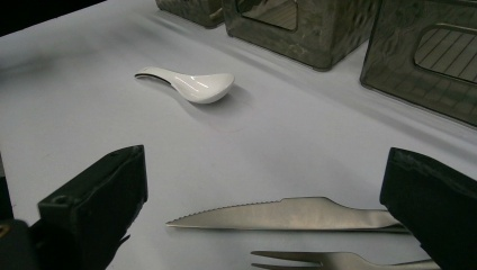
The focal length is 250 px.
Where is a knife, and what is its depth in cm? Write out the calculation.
Pixel: (308, 213)
Endpoints: (287, 198), (287, 230)
Size in pixels = 230 - 198 = 32 px
Actual size ≈ 1.9 cm
Distance from the camera = focal length × actual size / size in pixels = 250 × 1.9 / 32 = 14.8 cm
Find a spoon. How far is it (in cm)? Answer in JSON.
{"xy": [203, 89], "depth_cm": 22.2}
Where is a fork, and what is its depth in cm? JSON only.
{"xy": [322, 258], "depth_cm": 12.6}
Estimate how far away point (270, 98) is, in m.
0.219
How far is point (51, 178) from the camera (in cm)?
19.3
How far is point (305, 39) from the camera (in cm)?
22.4
